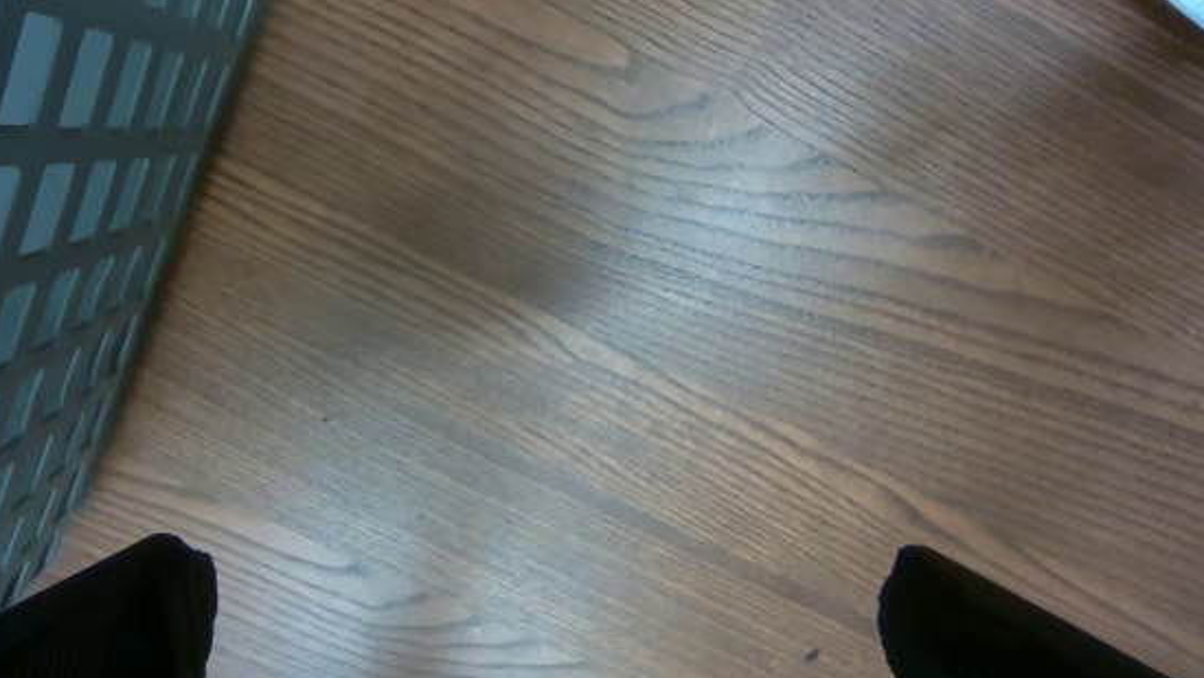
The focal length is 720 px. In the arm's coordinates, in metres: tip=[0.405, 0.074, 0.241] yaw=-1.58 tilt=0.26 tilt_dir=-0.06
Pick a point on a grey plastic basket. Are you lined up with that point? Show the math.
Grey plastic basket: pixel (38, 42)
Going straight down, the gripper lands at: (534, 294)
Offset right in the picture ≈ -0.112 m
Offset up in the picture ≈ 0.082 m
Picture right, in the arm's axes = (cos(yaw), sin(yaw)) = (cos(-1.58), sin(-1.58)) = (-0.009, -1.000)
Picture up, in the arm's axes = (-sin(yaw), cos(yaw)) = (1.000, -0.009)
Move = offset right × picture right + offset up × picture up = -0.112 × (-0.009, -1.000) + 0.082 × (1.000, -0.009) = (0.083, 0.111) m
Target = tip + move = (0.405, 0.074) + (0.083, 0.111) = (0.488, 0.185) m
Length of the move = √(0.083² + 0.111²) = 0.139 m
Lined up (within 0.02 m)? 0.139 ≥ 0.02, so no
